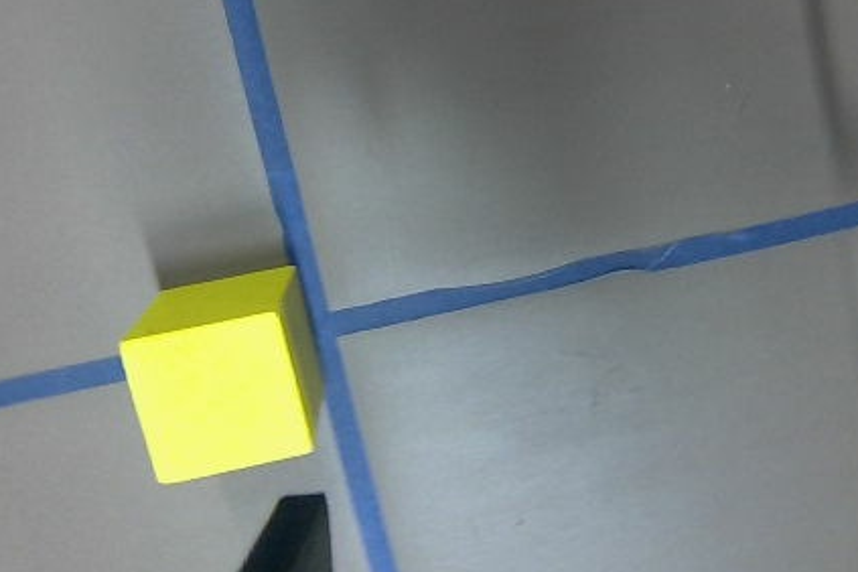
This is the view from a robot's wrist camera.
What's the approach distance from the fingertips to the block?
134 millimetres.
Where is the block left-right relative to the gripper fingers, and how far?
Left 113 millimetres.
